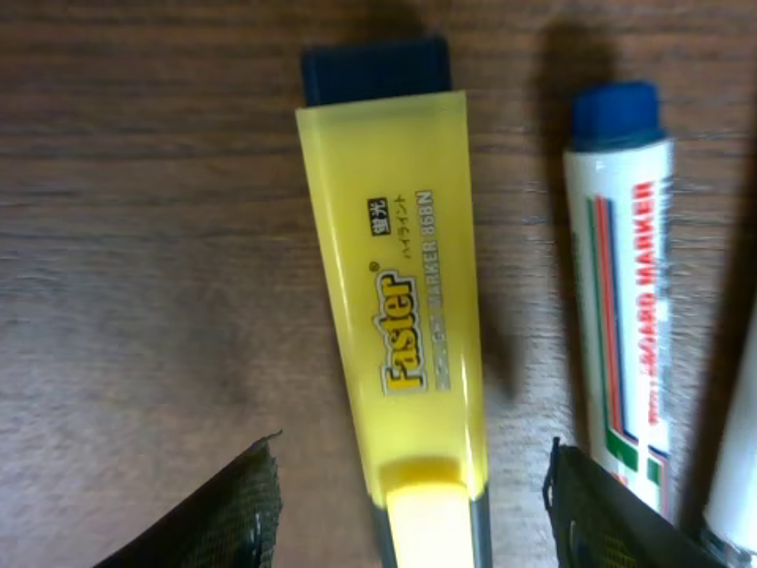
- What 3D move, in the hand's own frame, puts the fingertips on the highlighter at (380, 117)? Use m.
= left 0.005, then up 0.062, then forward 0.006
